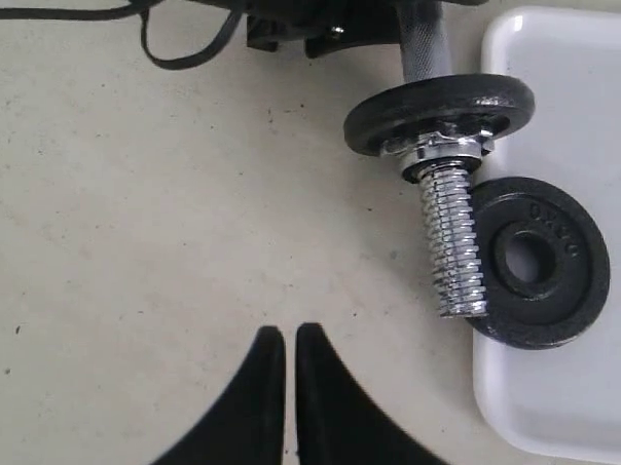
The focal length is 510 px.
Would a move to the left bring the gripper in line with the dumbbell bar at pixel [455, 247]?
Nope
State whether the black plate at pixel [572, 293] appears left or right of the gripper.
My answer: right.
how far in front of the tool tip is the black plate at pixel [572, 293], along the approach
136 millimeters in the pointing direction.
Is the fingertip distance to the tray at pixel [559, 405] shorter than 160 millimeters?
Nope
Project the fingertip-to-dumbbell bar at pixel [455, 247] vector onto the approach axis: how long is it?
106 millimeters along the approach axis.
